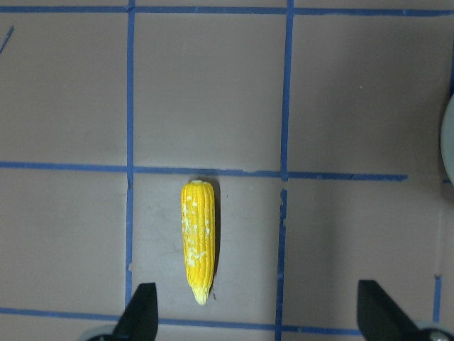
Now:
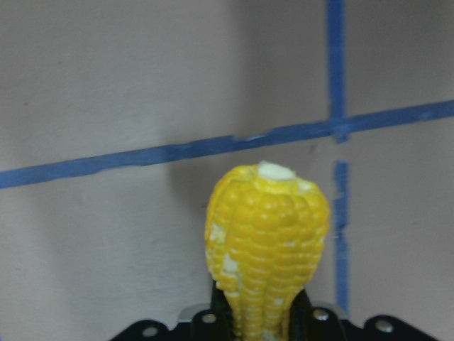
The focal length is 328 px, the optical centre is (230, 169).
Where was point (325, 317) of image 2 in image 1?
on the gripper
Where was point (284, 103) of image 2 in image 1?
[262, 160]
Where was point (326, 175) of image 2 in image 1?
[278, 194]
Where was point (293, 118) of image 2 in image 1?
[265, 167]
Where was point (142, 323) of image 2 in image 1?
on the gripper
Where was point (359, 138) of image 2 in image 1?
[293, 180]
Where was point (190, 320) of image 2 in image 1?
on the gripper
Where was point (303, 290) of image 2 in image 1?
on the gripper
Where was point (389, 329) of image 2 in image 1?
on the gripper
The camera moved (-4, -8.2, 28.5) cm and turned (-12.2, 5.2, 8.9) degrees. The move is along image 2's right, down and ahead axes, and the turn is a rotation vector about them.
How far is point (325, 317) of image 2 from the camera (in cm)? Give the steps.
Match in image 1: it moves with the camera, so can't triangulate
Depth by eye ~ 11.3 cm
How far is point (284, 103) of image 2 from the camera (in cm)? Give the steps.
Match in image 1: (262, 160)
Lens distortion: small
Corrected for the turn = (262, 160) rotated by (12.2, -5.2, -8.9) degrees = (225, 86)
Shift in x = 225 - 284 = -59 px
Pixels from centre = 225 - 230 = -5 px
Depth = (focal length * move right - pixels from centre * move ahead) / shift = (328 * (-4) - (-5) * 28.5) / (-59) = (-1312 - (-142.5)) / (-59) = -1169.5 / (-59) = 19.8 cm
